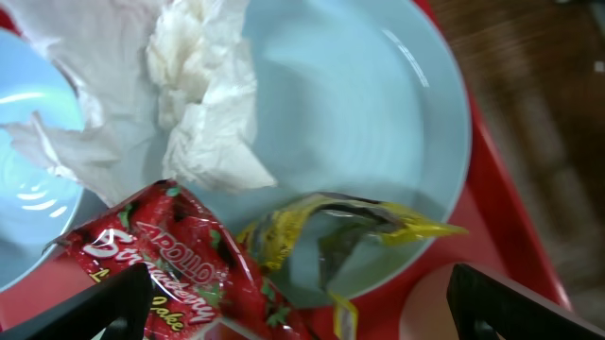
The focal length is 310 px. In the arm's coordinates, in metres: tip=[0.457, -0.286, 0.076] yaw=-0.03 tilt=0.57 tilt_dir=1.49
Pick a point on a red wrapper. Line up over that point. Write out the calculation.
Red wrapper: at (161, 230)
Where the gripper would land: (296, 247)
Error right in the picture: about -0.050 m
Error up in the picture: about 0.012 m
Picture right, in the arm's axes = (cos(yaw), sin(yaw)) = (cos(-0.03), sin(-0.03)) = (1.000, -0.030)
Picture up, in the arm's axes = (-sin(yaw), cos(yaw)) = (0.030, 1.000)
Move = error right * picture right + error up * picture up = -0.050 * (1.000, -0.030) + 0.012 * (0.030, 1.000) = (-0.050, 0.013) m
Goal = tip + move = (0.457, -0.286) + (-0.050, 0.013) = (0.407, -0.273) m
Distance to move = sqrt((-0.050)^2 + 0.013^2) = 0.052 m
Lined up before moving (within 0.02 m)? 0.052 >= 0.02, so no
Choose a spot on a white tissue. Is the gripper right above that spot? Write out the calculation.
White tissue: at (198, 50)
Where the gripper would land: (296, 247)
Error right in the picture: about -0.048 m
Error up in the picture: about 0.095 m
Picture right, in the arm's axes = (cos(yaw), sin(yaw)) = (cos(-0.03), sin(-0.03)) = (1.000, -0.030)
Picture up, in the arm's axes = (-sin(yaw), cos(yaw)) = (0.030, 1.000)
Move = error right * picture right + error up * picture up = -0.048 * (1.000, -0.030) + 0.095 * (0.030, 1.000) = (-0.045, 0.096) m
Goal = tip + move = (0.457, -0.286) + (-0.045, 0.096) = (0.412, -0.190) m
Distance to move = sqrt((-0.045)^2 + 0.096^2) = 0.106 m
Lined up (within 0.02 m)? 0.106 >= 0.02, so no
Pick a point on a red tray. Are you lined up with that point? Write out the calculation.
Red tray: at (501, 246)
Where the gripper would land: (296, 247)
Error right in the picture: about 0.120 m
Error up in the picture: about 0.001 m
Picture right, in the arm's axes = (cos(yaw), sin(yaw)) = (cos(-0.03), sin(-0.03)) = (1.000, -0.030)
Picture up, in the arm's axes = (-sin(yaw), cos(yaw)) = (0.030, 1.000)
Move = error right * picture right + error up * picture up = 0.120 * (1.000, -0.030) + 0.001 * (0.030, 1.000) = (0.120, -0.003) m
Goal = tip + move = (0.457, -0.286) + (0.120, -0.003) = (0.577, -0.289) m
Distance to move = sqrt(0.120^2 + (-0.003)^2) = 0.120 m
Lined up (within 0.02 m)? 0.120 >= 0.02, so no
